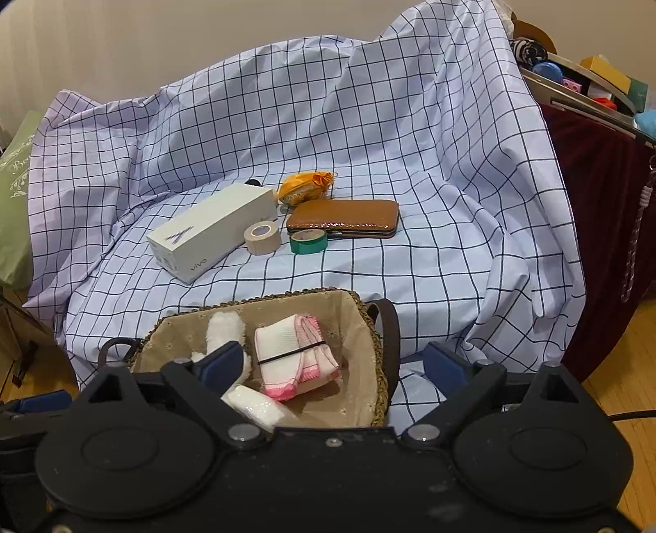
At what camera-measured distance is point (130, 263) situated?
0.419 metres

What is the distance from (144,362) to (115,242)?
331mm

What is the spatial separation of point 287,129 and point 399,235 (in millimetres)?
357

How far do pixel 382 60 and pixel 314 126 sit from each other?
0.189 m

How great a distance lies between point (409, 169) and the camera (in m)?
0.534

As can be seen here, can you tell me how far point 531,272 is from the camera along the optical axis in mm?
298

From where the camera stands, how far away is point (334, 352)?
30.9cm

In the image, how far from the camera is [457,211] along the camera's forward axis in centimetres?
39.7

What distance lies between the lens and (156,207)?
0.541 metres

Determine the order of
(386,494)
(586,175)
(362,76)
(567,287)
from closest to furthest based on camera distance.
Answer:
(386,494), (586,175), (567,287), (362,76)

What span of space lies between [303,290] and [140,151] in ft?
1.847

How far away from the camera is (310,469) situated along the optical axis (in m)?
0.046

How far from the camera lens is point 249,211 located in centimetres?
41.5

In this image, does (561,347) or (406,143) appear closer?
(561,347)

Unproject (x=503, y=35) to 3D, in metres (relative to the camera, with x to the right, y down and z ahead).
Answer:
(0.286, -0.403, 0.346)

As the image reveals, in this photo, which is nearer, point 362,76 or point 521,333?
point 521,333

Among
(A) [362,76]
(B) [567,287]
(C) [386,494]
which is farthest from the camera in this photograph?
(A) [362,76]

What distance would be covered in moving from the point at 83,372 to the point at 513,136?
67.8 cm

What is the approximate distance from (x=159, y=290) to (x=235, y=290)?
116 mm

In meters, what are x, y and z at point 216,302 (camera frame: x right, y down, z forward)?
(-0.137, 0.036, 0.329)

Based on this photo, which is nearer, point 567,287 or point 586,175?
point 586,175

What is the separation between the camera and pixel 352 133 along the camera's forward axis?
0.552 m

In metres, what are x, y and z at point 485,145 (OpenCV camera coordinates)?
(0.199, -0.167, 0.351)
